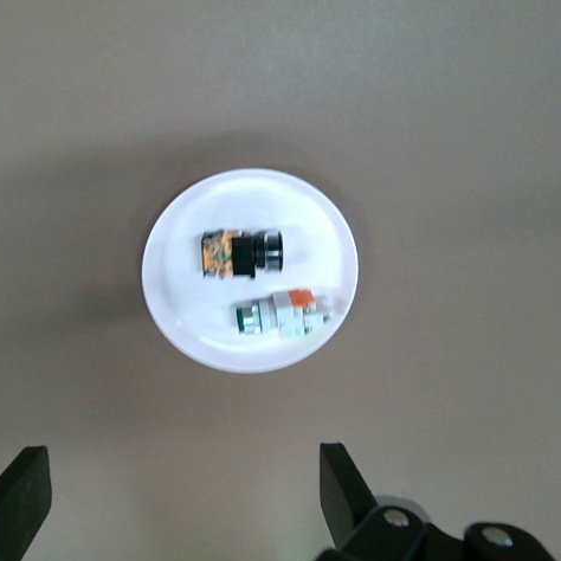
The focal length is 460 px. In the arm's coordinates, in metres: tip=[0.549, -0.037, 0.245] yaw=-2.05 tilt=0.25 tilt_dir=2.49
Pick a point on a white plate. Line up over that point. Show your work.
White plate: pixel (192, 307)
Where the gripper would land: (210, 259)
Offset right in the picture: about -0.018 m
Offset up in the picture: about -0.053 m
Picture right, in the arm's axes = (cos(yaw), sin(yaw)) = (cos(-2.05), sin(-2.05)) = (-0.461, -0.887)
Picture up, in the arm's axes = (-sin(yaw), cos(yaw)) = (0.887, -0.461)
Move = offset right * picture right + offset up * picture up = -0.018 * (-0.461, -0.887) + (-0.053) * (0.887, -0.461) = (-0.039, 0.040) m
Goal = tip + move = (0.549, -0.037) + (-0.039, 0.040) = (0.510, 0.003) m
Length of the move = sqrt((-0.039)^2 + 0.040^2) = 0.056 m
Lined up already (within 0.02 m)? 0.056 >= 0.02, so no
